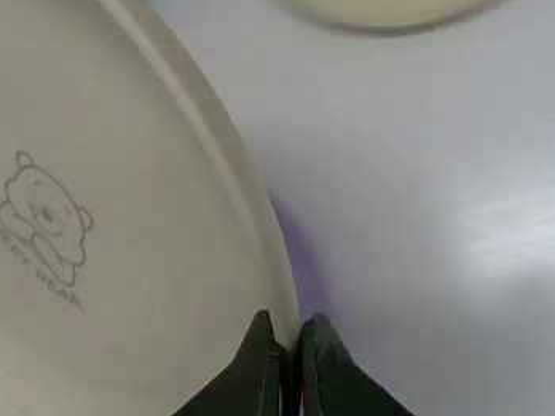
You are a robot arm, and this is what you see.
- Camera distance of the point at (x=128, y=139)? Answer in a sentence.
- I'd say 156 mm.
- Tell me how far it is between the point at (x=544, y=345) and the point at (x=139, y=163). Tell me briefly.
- Roughly 238 mm in a straight line.
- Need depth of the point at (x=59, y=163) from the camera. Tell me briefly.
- Roughly 174 mm from the viewpoint.
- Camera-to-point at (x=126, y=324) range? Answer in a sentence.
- That's 190 mm.
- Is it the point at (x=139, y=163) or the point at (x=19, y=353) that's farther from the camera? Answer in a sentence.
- The point at (x=19, y=353) is deeper.
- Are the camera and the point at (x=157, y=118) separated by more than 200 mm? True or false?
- False.
